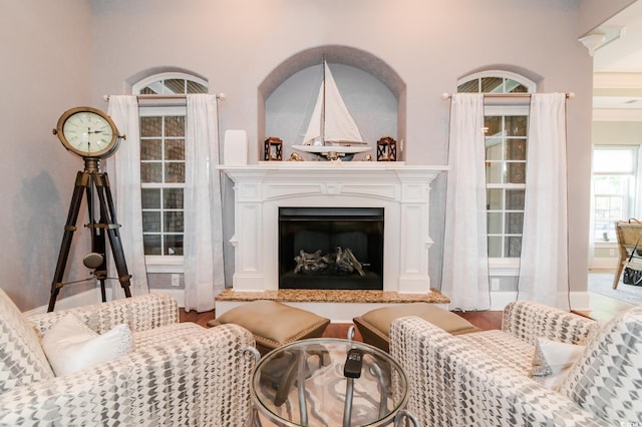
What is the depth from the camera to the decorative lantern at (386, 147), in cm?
314.6
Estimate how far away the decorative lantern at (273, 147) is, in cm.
316.8
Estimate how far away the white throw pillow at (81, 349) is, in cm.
95.8
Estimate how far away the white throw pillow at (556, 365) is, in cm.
93.6
